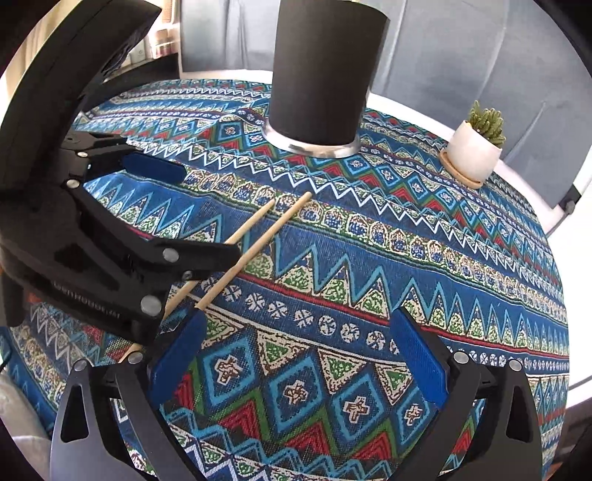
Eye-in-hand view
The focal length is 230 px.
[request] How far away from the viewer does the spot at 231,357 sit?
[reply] roughly 106 mm
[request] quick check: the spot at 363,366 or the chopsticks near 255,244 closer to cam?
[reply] the spot at 363,366
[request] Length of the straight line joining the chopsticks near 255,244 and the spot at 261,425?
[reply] roughly 110 mm
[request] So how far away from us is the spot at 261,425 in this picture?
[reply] roughly 86 mm
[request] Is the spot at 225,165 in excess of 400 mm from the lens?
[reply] no
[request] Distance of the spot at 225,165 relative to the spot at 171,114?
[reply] roughly 194 mm
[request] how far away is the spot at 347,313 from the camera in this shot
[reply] roughly 128 mm
